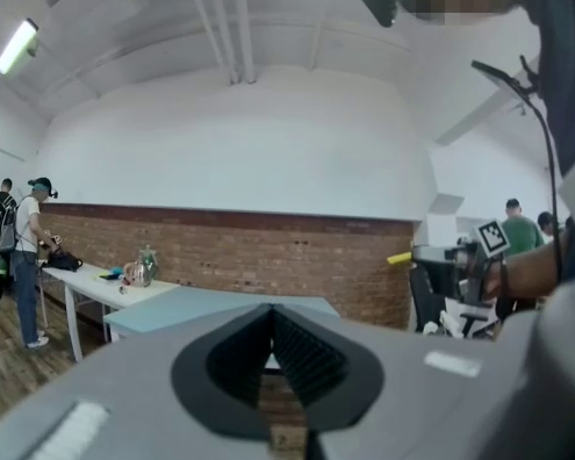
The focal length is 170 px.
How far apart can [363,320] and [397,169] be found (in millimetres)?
1391

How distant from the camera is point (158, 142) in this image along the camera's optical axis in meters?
1.298

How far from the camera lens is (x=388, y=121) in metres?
1.502

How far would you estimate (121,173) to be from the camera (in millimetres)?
1240

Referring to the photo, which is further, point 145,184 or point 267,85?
point 267,85

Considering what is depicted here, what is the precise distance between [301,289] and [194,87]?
2.275 m

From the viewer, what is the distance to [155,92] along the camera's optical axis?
4.428 feet

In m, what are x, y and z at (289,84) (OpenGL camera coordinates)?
(0.053, 1.466, -1.462)

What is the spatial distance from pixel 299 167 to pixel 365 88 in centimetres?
129.9

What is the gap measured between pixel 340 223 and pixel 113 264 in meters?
2.252

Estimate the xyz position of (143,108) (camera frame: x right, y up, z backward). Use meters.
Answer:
(-1.561, 1.346, -1.320)

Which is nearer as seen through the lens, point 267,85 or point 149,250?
point 149,250

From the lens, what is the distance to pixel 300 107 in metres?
1.435

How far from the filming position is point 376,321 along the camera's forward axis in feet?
4.748

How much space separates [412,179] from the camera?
1451 millimetres

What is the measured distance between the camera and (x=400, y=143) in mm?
1482
